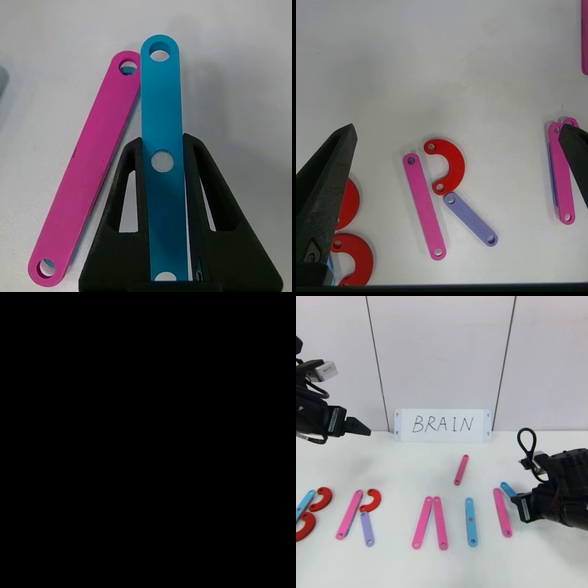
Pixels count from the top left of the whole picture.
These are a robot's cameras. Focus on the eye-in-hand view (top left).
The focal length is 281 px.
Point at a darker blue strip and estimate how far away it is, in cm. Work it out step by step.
Pixel: (162, 129)
Endpoints: (157, 35), (170, 271)
Size in the image = √((170 − 157)² + (271 − 35)²) = 236 px
True size ≈ 10.6 cm
Depth = focal length × true size ÷ size in the image = 281 × 10.6 ÷ 236 = 12.6 cm
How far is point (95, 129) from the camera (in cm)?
14.5
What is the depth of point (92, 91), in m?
0.16
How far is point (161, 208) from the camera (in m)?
0.12
